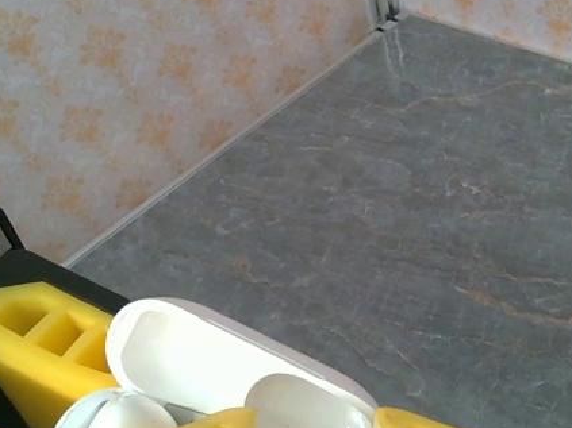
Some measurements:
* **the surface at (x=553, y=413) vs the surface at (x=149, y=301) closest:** surface at (x=149, y=301)
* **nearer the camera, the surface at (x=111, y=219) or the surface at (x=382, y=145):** surface at (x=382, y=145)
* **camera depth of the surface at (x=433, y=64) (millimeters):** 676
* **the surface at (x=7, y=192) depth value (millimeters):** 643
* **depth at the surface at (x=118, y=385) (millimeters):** 112
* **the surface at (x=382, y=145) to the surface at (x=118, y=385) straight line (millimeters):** 526
